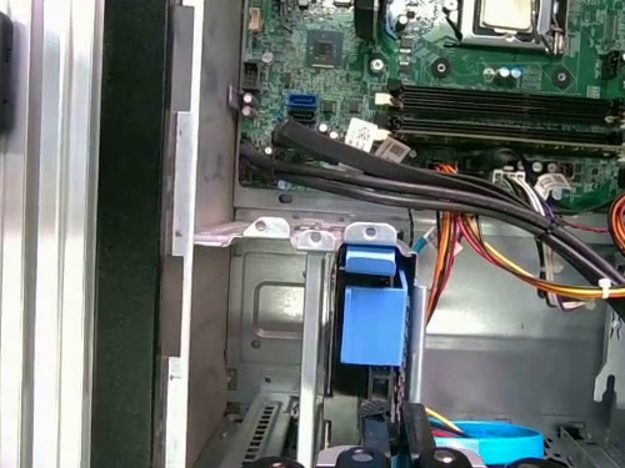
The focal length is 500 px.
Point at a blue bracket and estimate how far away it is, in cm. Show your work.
Pixel: (376, 311)
Endpoints: (372, 365), (378, 247)
Size in pixels = √((378 - 372)² + (365 - 247)²) = 118 px
True size ≈ 4.0 cm
Depth = focal length · true size / size in pixels = 500 · 4.0 / 118 = 16.9 cm
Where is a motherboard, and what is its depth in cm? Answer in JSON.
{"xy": [476, 46], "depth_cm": 29.9}
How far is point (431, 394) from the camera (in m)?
0.325
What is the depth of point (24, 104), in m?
0.309
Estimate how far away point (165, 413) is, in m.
0.154
